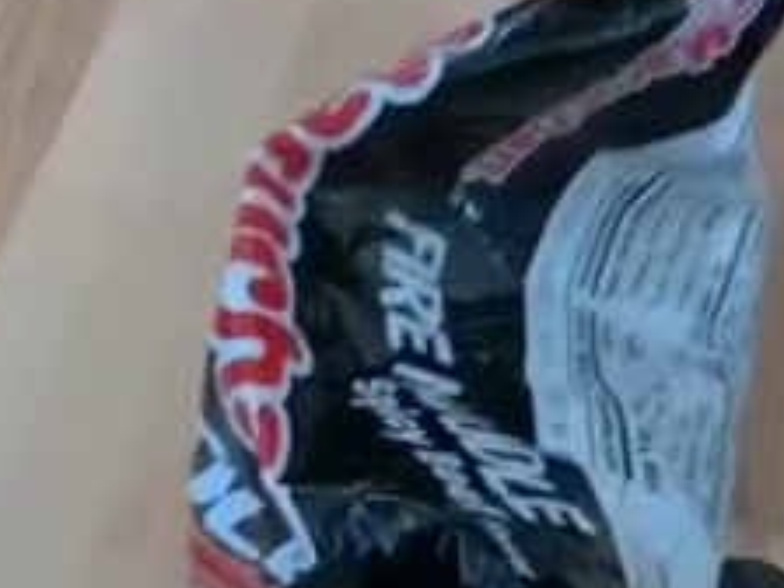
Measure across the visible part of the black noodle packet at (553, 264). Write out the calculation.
Actual span ≈ 7.1 cm
Endpoints: (247, 173), (754, 324)
Span in the image = √((754 − 247)² + (324 − 173)²) = 529 px
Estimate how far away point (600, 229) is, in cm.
14.8
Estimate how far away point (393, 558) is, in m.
0.12
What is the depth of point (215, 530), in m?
0.13
